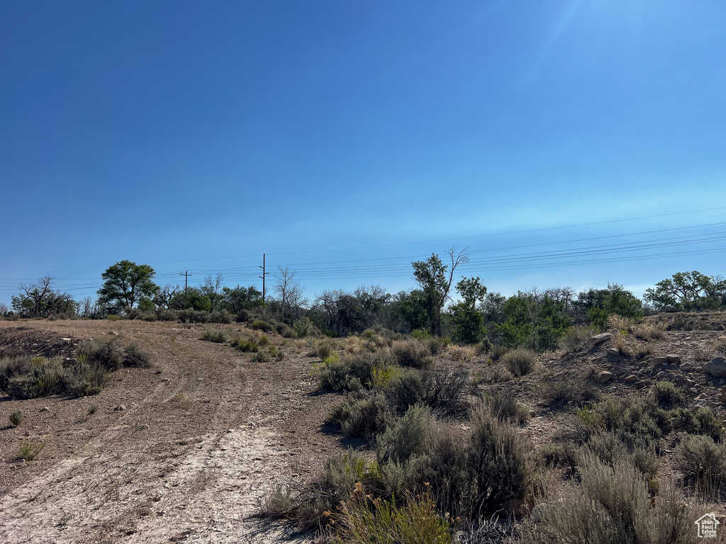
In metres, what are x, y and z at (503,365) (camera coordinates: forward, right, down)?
(11.76, 4.16, 2.77)

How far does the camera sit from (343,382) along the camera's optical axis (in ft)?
36.7

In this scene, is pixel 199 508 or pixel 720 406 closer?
pixel 199 508

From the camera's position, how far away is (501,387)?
32.2 feet

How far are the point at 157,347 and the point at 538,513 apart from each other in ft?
56.4

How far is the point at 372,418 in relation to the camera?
736 cm

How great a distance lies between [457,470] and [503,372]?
746 centimetres

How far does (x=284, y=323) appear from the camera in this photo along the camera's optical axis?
112 ft

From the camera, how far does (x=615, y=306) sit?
29000 millimetres

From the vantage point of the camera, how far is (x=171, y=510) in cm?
444

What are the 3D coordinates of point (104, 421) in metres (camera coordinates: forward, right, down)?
(8.22, -5.36, 3.10)

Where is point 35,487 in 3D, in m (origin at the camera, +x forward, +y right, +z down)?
(5.11, -4.22, 2.78)

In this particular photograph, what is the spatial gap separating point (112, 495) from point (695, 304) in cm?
5905

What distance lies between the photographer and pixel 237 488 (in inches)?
199

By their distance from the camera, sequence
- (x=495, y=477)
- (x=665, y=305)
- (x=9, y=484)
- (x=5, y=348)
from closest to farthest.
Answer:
(x=495, y=477)
(x=9, y=484)
(x=5, y=348)
(x=665, y=305)

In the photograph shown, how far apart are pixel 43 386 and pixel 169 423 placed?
184 inches

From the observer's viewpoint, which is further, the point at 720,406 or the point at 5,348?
the point at 5,348

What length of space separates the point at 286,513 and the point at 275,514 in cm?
12

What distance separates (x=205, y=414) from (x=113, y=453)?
2.56 m

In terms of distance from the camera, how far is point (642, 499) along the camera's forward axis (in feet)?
8.97

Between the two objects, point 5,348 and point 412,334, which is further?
point 412,334

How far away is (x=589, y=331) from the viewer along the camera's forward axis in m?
12.6

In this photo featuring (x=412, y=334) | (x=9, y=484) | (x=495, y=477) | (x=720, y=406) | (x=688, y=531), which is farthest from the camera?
(x=412, y=334)
